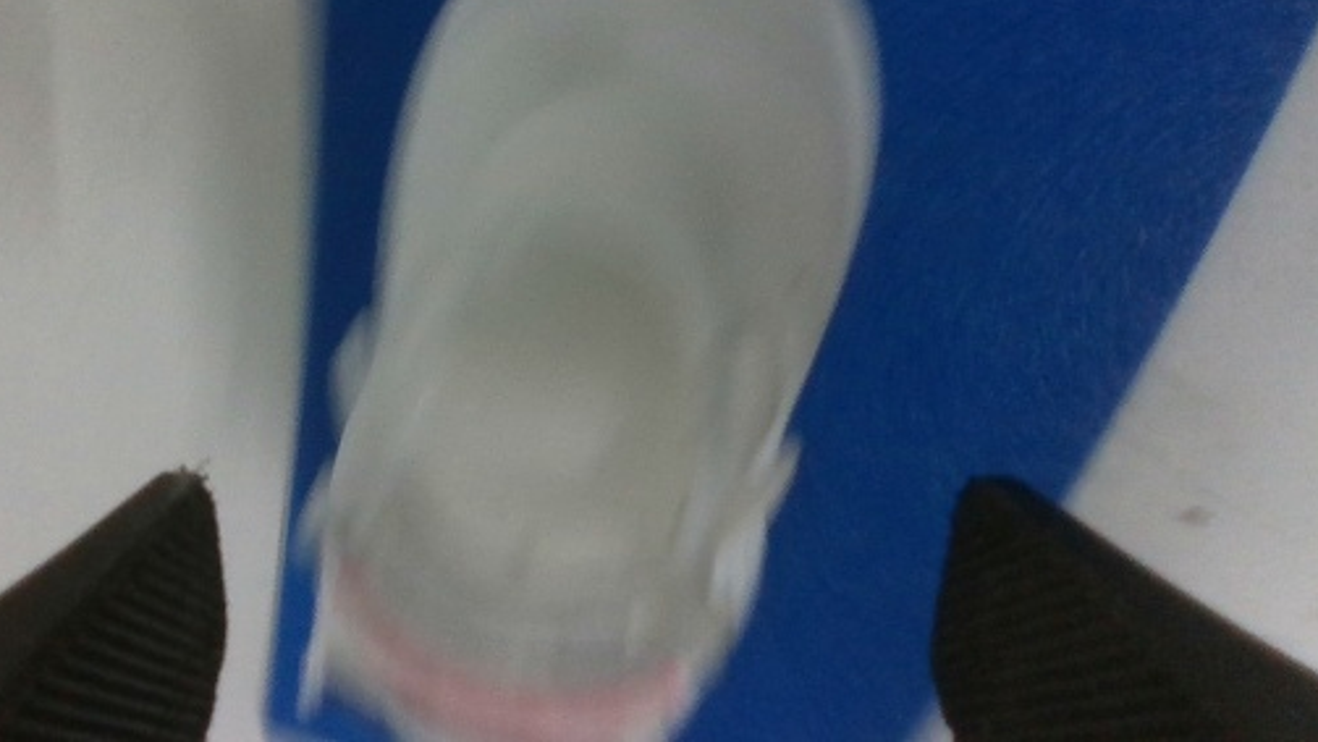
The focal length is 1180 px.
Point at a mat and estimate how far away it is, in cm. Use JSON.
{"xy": [1033, 111], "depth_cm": 13.2}
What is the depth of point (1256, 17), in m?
0.123
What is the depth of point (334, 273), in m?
0.162
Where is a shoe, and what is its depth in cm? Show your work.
Position in the image: (585, 297)
Edges: (383, 267), (805, 372)
Size in the image = √((805 − 383)² + (372 − 267)²) = 435 px
Actual size ≈ 5.7 cm
Depth = focal length × actual size / size in the image = 1180 × 5.7 / 435 = 15.5 cm
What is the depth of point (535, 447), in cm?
16.4
